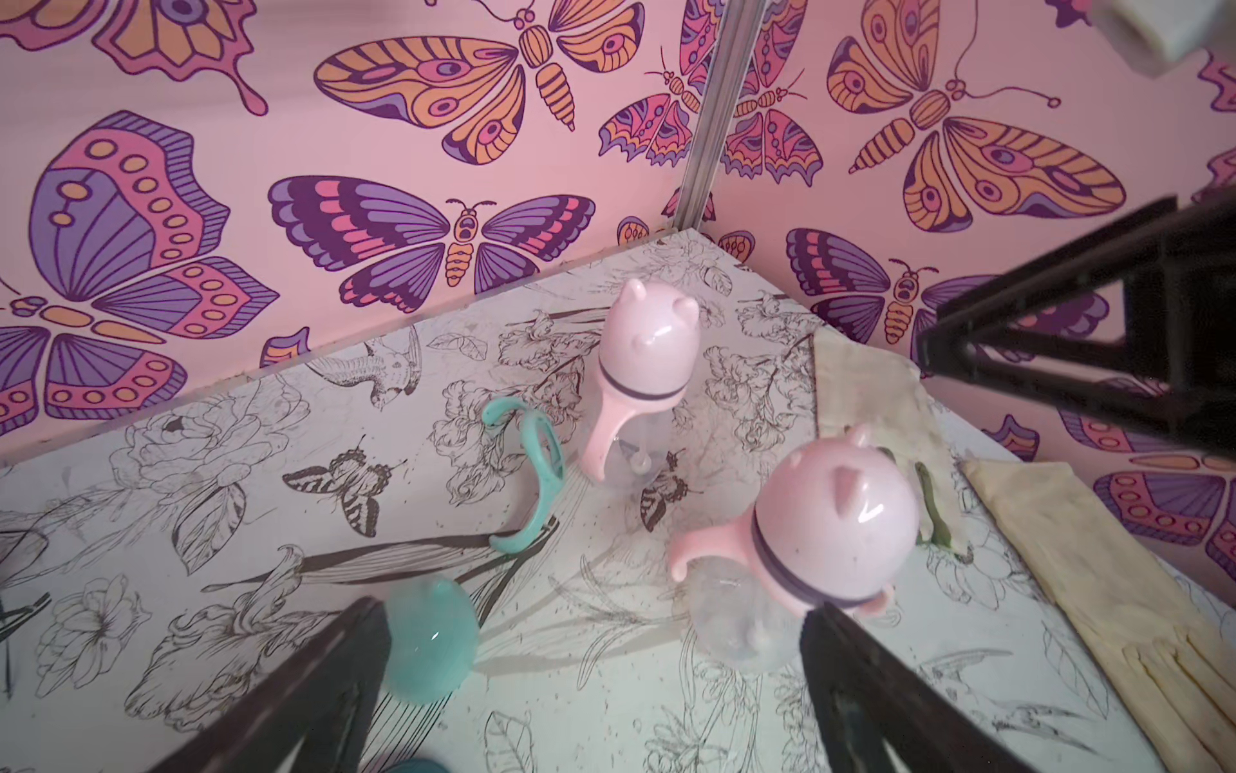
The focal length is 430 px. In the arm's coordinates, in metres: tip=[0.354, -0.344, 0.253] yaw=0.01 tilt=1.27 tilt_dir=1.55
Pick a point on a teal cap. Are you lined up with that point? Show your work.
Teal cap: pixel (427, 636)
Spot straight below the gripper: (548, 771)
Gap right in the image ≈ -0.078 m
Gap up in the image ≈ 0.052 m
Image right, in the arm's axes = (cos(yaw), sin(yaw)) = (cos(0.01), sin(0.01)) = (1.000, 0.010)
Image up, in the arm's axes = (-sin(yaw), cos(yaw)) = (-0.010, 1.000)
Move = gap right · image right + gap up · image up = -0.078 · (1.000, 0.010) + 0.052 · (-0.010, 1.000) = (-0.079, 0.051) m
Goal = tip + move = (0.354, -0.344) + (-0.079, 0.051) = (0.275, -0.293) m
Length of the move = √((-0.079)² + 0.051²) = 0.094 m
Lined up (within 0.02 m)? 0.094 ≥ 0.02, so no
